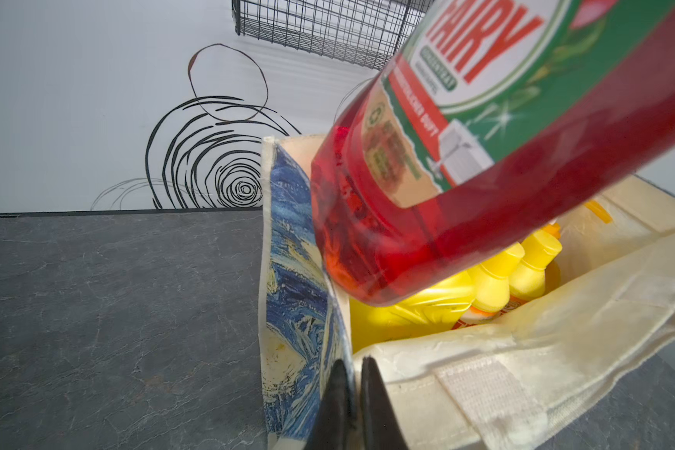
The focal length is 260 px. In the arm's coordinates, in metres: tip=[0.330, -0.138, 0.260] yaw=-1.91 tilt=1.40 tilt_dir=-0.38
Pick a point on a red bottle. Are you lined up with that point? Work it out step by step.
Red bottle: pixel (508, 178)
Going straight down, the gripper lands: below the image
Error right in the image ~ 0.016 m
Error up in the image ~ 0.008 m
Image right, in the arm's axes = (cos(yaw), sin(yaw)) = (cos(-1.91), sin(-1.91)) = (-0.333, -0.943)
Image up, in the arm's axes = (-sin(yaw), cos(yaw)) = (0.943, -0.333)
Move = error right * image right + error up * image up = 0.016 * (-0.333, -0.943) + 0.008 * (0.943, -0.333) = (0.002, -0.018) m
New position = tip + move = (0.330, -0.138) + (0.002, -0.018) = (0.332, -0.156) m
Distance to move = sqrt(0.002**2 + (-0.018)**2) = 0.018 m
Lined up (within 0.02 m)? 0.018 < 0.02, so yes
